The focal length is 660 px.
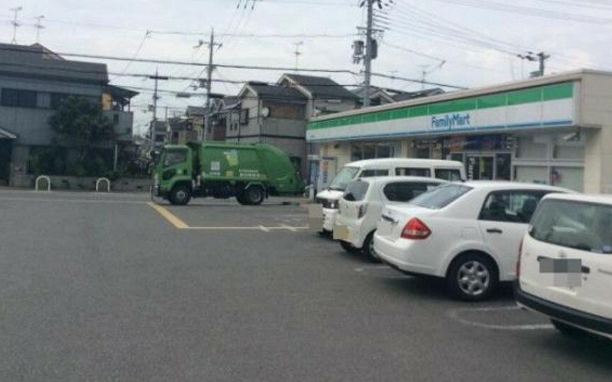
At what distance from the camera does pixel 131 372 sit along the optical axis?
5.24 metres

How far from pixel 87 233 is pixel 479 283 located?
9253 millimetres

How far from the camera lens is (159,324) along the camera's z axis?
677cm

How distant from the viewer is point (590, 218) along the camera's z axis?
6035 millimetres

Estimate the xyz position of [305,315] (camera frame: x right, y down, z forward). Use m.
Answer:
(-0.01, 1.40, 7.43)

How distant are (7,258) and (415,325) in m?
6.98

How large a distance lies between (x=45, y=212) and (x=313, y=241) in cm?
954

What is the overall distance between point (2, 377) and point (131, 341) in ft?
4.30

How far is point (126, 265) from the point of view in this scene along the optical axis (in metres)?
10.4

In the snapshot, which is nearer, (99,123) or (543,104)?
(543,104)

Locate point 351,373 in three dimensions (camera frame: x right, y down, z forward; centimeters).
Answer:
(37, 150, 541)

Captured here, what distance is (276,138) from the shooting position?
4748 centimetres

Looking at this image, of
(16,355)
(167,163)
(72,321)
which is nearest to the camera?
(16,355)

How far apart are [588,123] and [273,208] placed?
1414 cm

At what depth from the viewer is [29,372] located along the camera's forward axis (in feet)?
16.9

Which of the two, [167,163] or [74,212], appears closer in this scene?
[74,212]

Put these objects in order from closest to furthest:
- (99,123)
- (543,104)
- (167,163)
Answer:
(543,104), (167,163), (99,123)

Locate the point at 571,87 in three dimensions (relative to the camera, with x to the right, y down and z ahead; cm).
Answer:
(596, -232, 1476)

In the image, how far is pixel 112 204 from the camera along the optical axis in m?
24.8

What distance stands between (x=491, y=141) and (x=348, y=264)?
9058 millimetres

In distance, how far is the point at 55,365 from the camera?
534cm

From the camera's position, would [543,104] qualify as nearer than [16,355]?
No

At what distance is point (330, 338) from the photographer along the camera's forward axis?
21.3ft
